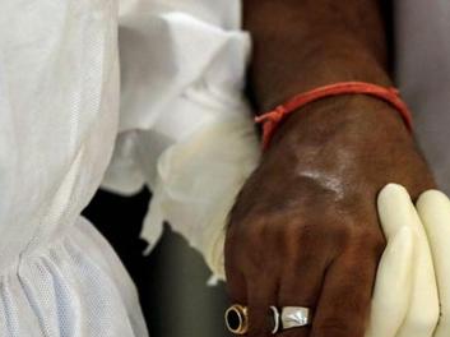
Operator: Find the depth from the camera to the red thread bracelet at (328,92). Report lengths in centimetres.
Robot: 82 centimetres
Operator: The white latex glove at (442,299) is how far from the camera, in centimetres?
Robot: 73 centimetres
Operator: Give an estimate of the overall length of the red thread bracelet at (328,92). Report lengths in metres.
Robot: 0.08 metres
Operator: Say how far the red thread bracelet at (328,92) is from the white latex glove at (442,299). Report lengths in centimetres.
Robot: 15 centimetres
